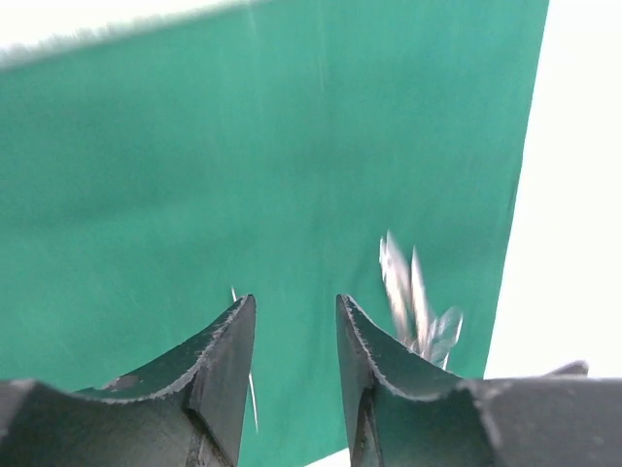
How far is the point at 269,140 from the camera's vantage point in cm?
24.1

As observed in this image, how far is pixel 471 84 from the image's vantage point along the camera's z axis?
11.08 inches

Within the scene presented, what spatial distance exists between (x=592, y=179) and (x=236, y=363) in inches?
16.14

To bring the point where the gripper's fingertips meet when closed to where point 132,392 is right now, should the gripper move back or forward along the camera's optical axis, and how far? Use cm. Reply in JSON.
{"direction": "back", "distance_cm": 8.6}

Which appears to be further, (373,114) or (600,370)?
(600,370)

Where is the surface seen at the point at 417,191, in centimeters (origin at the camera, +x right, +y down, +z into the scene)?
(7.8, -3.5, 29.6)

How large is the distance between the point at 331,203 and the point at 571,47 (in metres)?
0.241

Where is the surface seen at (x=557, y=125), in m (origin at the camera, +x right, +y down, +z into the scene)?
(0.212, -0.098, 0.331)

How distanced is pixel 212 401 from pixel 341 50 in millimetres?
224

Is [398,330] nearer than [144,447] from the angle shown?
No

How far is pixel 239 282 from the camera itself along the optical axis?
0.872 feet

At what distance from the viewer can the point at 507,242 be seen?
354 millimetres

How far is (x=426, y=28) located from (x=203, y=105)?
15.7 cm

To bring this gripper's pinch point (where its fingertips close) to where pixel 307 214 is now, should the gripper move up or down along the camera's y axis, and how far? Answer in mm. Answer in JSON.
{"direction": "up", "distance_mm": 40}

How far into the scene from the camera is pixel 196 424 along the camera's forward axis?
0.067 meters

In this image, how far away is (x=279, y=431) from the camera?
0.325m

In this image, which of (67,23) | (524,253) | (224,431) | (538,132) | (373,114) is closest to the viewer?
(224,431)

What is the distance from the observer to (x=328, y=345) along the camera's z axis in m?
0.315

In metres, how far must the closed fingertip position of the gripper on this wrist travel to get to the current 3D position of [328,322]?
0.166

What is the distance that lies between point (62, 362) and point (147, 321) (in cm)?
5.6

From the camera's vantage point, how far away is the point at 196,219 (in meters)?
0.240

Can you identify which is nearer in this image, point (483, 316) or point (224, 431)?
point (224, 431)

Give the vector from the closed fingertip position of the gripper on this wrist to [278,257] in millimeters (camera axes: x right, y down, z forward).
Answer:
(-20, -10, 122)

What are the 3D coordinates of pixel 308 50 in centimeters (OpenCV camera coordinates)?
(-0.5, -11.4, 23.1)

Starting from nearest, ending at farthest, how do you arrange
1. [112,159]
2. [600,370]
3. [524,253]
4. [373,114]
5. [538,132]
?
[112,159] → [373,114] → [538,132] → [524,253] → [600,370]

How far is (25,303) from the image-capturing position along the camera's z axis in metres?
0.219

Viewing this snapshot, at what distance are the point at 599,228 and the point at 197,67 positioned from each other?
42.7 cm
